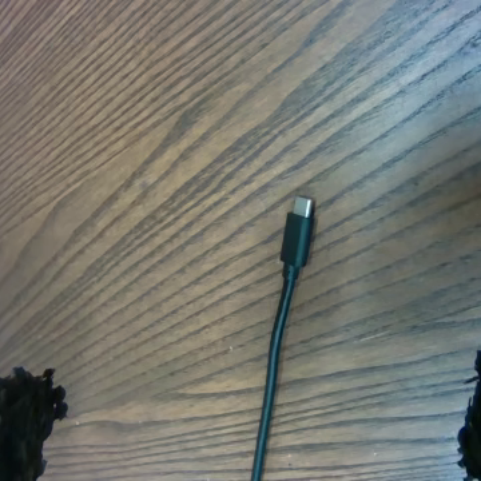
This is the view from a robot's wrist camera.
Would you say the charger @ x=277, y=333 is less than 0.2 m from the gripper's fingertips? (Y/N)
Y.
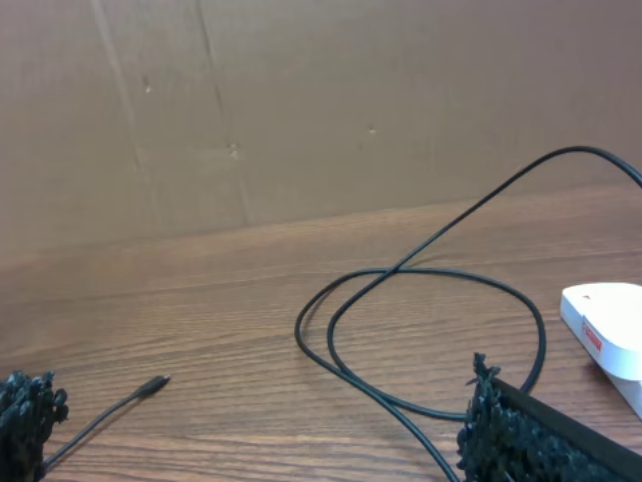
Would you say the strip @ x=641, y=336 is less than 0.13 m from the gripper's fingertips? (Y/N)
N.
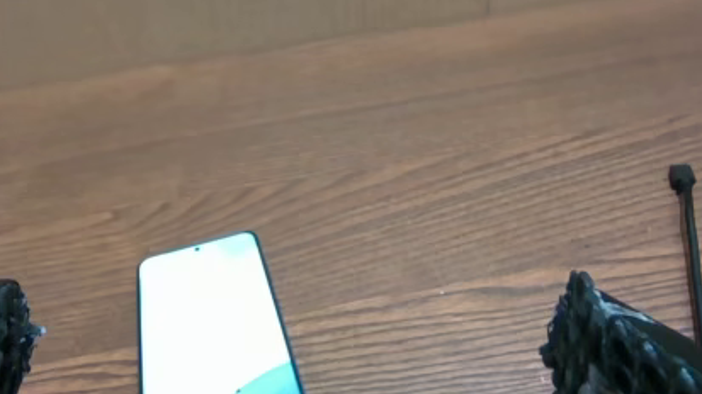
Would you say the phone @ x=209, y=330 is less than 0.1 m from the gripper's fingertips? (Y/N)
N.
